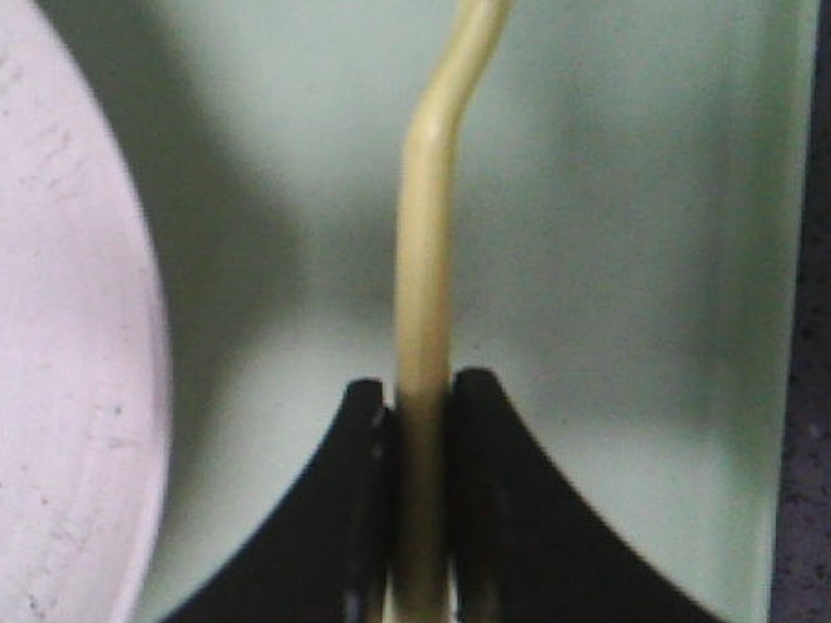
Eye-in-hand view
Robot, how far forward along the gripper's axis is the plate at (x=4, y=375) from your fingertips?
Roughly 4.4 centimeters.

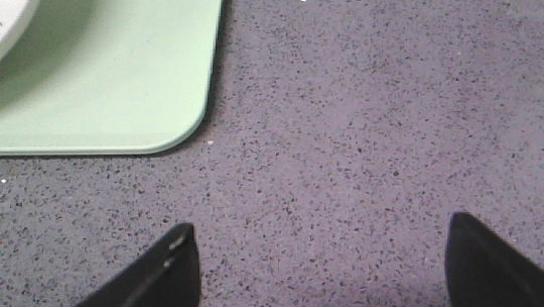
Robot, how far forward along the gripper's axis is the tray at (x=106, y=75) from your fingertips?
Roughly 23.4 centimeters.

